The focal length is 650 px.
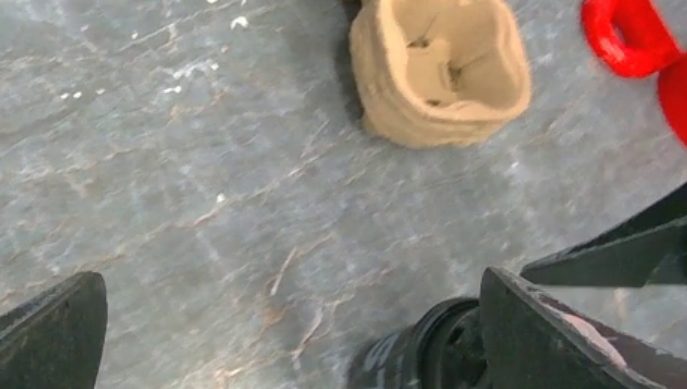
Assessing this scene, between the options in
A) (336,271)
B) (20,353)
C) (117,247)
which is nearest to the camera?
(20,353)

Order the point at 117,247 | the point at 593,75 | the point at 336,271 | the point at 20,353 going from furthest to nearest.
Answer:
the point at 593,75 > the point at 336,271 > the point at 117,247 > the point at 20,353

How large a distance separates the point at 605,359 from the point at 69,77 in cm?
35.6

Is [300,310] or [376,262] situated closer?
[300,310]

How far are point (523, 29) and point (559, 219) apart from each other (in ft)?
0.554

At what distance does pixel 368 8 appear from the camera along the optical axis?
1.312 ft

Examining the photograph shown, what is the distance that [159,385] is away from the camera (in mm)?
348

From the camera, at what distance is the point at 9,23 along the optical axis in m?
0.367

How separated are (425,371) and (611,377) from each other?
0.231 meters

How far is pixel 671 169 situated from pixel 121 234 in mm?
490

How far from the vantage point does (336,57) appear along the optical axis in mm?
468

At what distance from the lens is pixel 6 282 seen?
1.073 ft

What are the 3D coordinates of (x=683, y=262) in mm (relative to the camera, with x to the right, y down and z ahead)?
(152, 31, 301)

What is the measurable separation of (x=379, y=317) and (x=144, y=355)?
0.152 metres

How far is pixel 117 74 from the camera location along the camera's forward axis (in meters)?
0.388

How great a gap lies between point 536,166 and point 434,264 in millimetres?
136

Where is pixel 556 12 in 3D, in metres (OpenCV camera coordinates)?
(0.189, -0.163, 0.597)

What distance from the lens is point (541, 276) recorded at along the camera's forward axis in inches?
12.72

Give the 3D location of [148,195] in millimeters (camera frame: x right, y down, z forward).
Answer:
(-116, 1, 376)

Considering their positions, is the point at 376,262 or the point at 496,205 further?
the point at 496,205

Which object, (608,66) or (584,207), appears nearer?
(584,207)

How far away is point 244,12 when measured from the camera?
44.4cm

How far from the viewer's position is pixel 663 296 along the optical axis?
0.553m
